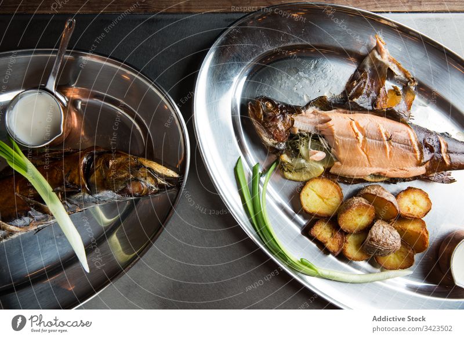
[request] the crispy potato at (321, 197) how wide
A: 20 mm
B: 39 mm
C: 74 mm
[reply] B
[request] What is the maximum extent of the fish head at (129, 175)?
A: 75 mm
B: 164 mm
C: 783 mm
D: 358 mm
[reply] A
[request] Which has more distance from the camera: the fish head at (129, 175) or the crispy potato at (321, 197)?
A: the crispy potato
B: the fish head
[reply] A
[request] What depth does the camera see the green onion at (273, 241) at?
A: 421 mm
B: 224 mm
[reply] A
